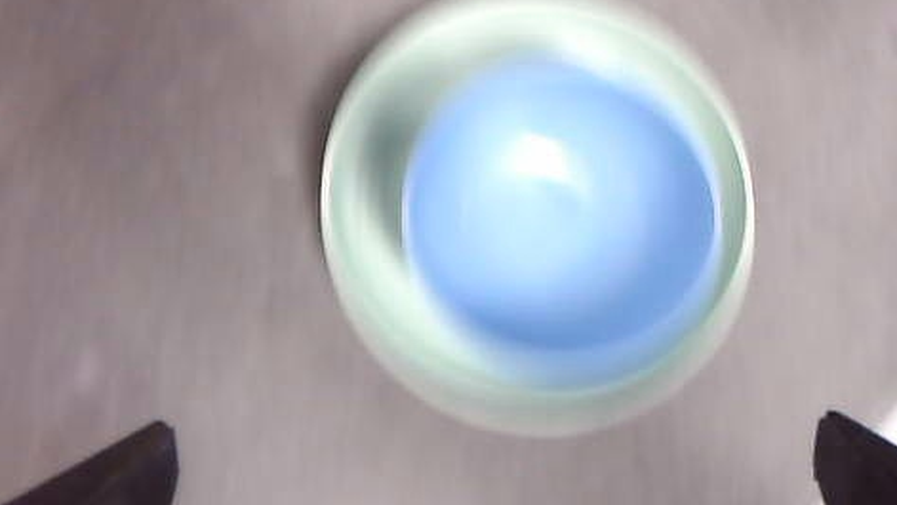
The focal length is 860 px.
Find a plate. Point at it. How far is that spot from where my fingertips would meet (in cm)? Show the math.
Where the fingertips would meet: pixel (506, 441), depth ≈ 12.3 cm
Plate: pixel (376, 220), depth ≈ 38.9 cm
Ahead = object depth − fingertip depth = 38.9 − 12.3 = 26.6 cm
Right of the fingertips ≈ -5.7 cm
Down from the fingertips ≈ -3.6 cm
Total distance = √(ahead² + right² + down²) = √(26.6² + (-5.7)² + (-3.6)²) = 27.4 cm
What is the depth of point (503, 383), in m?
0.392
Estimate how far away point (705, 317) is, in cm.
41.3
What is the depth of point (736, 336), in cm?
42.2
